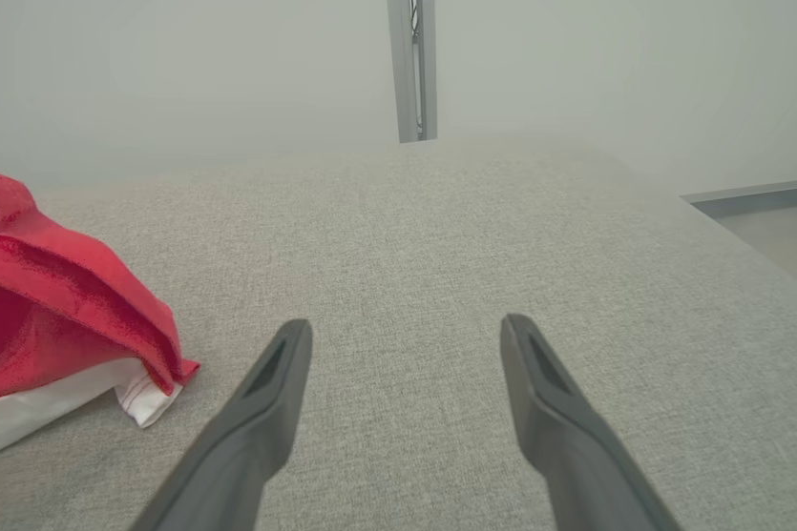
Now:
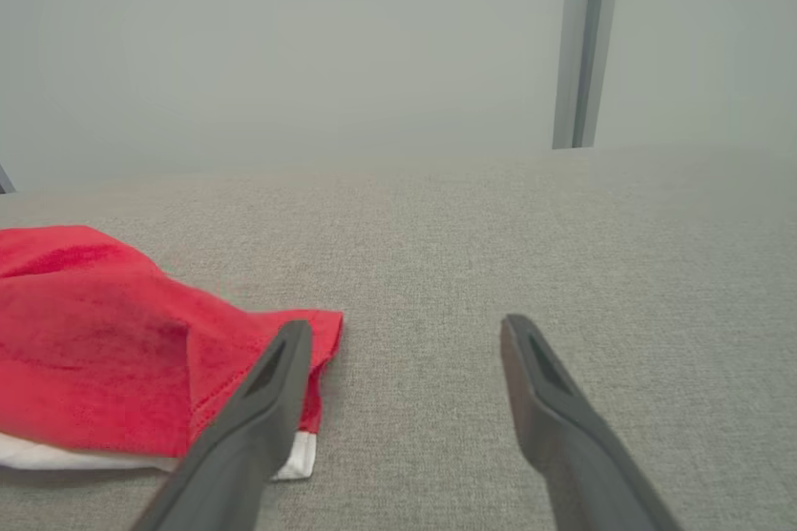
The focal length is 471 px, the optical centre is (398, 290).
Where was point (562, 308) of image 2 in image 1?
[349, 285]
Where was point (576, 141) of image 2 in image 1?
[420, 134]
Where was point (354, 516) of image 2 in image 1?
[120, 507]
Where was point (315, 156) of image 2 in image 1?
[161, 166]
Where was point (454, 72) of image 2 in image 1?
[294, 74]
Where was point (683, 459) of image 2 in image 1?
[434, 403]
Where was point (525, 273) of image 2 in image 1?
[321, 257]
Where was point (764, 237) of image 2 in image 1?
[537, 205]
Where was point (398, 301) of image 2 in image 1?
[192, 298]
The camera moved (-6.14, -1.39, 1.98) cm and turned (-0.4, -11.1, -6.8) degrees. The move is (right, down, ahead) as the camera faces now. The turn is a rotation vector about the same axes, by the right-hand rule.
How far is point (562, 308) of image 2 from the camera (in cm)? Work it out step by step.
Match in image 1: (349, 285)
Lens distortion: small
Corrected for the turn = (349, 285) rotated by (0.4, 11.1, 6.8) degrees = (441, 281)
Shift in x = 441 - 562 = -121 px
Pixels from centre = 441 - 398 = 43 px
Depth = (focal length * move right - pixels from centre * move ahead) / shift = (471 * (-6.14) - 43 * 1.98) / (-121) = (-2891.94 - 85.14) / (-121) = -2977.08 / (-121) = 24.6 cm
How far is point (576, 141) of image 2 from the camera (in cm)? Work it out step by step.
Match in image 1: (420, 134)
Lens distortion: small
Corrected for the turn = (420, 134) rotated by (0.4, 11.1, 6.8) degrees = (533, 135)
Shift in x = 533 - 576 = -43 px
Pixels from centre = 533 - 398 = 135 px
Depth = (focal length * move right - pixels from centre * move ahead) / shift = (471 * (-6.14) - 135 * 1.98) / (-43) = (-2891.94 - 267.3) / (-43) = -3159.24 / (-43) = 73.5 cm
